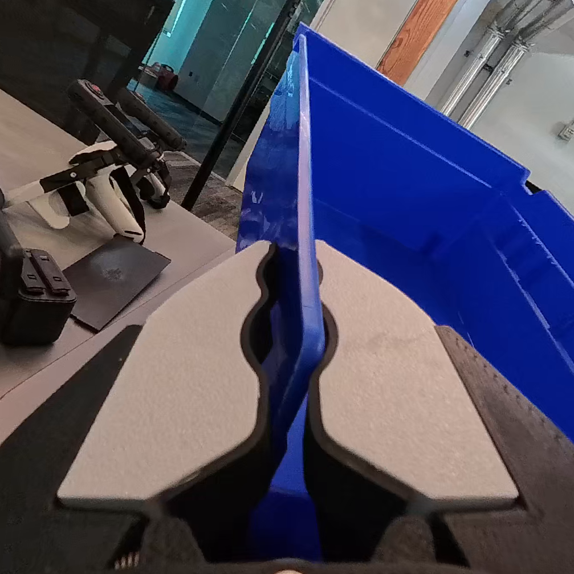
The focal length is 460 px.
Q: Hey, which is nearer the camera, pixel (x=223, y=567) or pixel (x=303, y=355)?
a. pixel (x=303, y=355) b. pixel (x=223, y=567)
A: b.
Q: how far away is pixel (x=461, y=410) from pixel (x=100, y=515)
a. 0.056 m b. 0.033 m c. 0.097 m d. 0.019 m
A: a.
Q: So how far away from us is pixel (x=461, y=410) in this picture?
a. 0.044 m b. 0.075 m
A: b.
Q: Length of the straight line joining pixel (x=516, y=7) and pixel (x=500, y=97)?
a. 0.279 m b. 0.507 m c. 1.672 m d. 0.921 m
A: d.
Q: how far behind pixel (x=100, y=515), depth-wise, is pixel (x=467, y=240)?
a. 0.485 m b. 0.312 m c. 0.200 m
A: b.
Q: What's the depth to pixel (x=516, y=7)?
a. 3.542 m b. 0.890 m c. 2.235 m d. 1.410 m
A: a.
